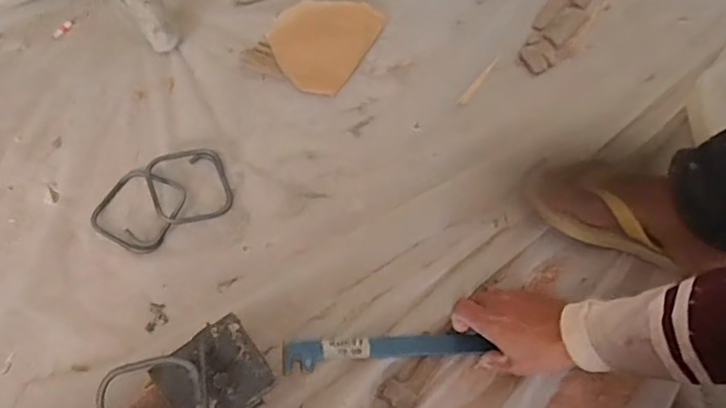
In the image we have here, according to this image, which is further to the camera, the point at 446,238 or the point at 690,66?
the point at 690,66

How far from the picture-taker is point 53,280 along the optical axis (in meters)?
0.615

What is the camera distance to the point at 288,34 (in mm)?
787

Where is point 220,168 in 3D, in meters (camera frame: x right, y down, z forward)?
(-0.183, -0.045, 0.696)

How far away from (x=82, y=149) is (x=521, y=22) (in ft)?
2.161

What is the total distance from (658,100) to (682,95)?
3.2 cm

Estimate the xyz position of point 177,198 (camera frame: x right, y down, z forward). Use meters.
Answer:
(-0.229, -0.007, 0.663)

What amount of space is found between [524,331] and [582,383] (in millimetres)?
140

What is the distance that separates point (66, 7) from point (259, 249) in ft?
1.554

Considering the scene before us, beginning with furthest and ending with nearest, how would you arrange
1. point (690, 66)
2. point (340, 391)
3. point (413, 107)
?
1. point (690, 66)
2. point (413, 107)
3. point (340, 391)

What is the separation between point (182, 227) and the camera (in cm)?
65.1

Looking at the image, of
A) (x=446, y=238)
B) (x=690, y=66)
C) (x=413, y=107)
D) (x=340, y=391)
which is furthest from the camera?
(x=690, y=66)

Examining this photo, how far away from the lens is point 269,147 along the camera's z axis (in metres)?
0.719

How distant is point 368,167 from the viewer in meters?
0.718

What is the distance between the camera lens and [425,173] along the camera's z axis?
0.721 meters

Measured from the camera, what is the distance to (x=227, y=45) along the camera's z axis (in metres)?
0.778

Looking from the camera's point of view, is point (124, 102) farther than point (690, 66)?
No

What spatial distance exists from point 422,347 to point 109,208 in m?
0.409

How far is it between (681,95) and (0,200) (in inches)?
35.61

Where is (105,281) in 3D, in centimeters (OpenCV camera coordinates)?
(-30.4, 9.1, 62.1)

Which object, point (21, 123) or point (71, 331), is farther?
point (21, 123)

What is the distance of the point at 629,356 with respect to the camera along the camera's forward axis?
0.500 metres

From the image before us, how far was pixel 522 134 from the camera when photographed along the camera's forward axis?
76.5 centimetres
